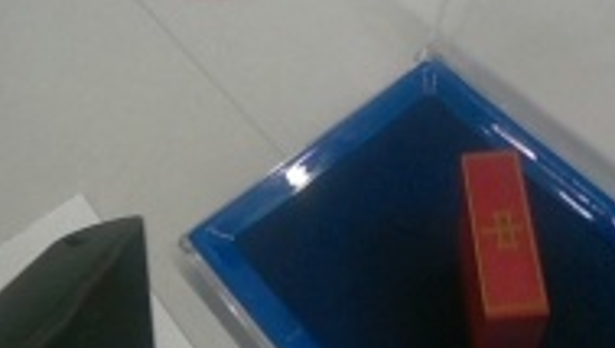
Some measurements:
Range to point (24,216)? 210mm
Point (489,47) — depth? 215mm
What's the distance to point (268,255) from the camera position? 171mm
